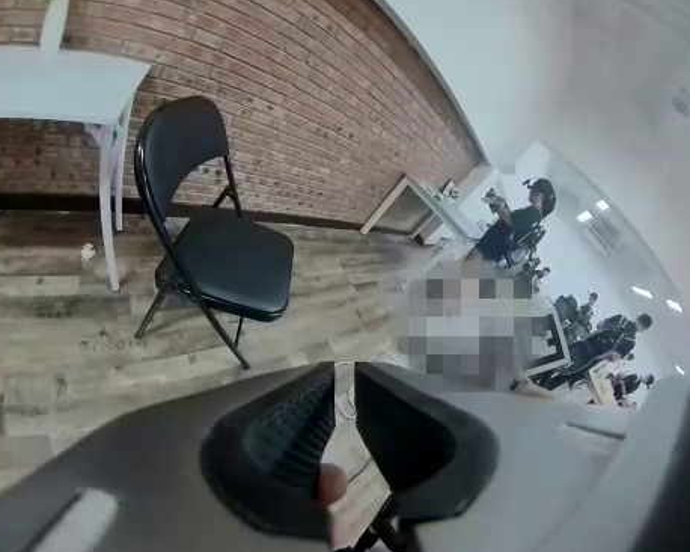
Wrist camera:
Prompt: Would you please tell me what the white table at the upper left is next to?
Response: The white table is next to a black folding chair.

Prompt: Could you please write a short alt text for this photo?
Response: Gripper's view of a busy indoor workspace

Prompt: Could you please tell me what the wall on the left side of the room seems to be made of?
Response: Reddish-brown brick

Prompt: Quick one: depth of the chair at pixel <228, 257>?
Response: 0.66 m

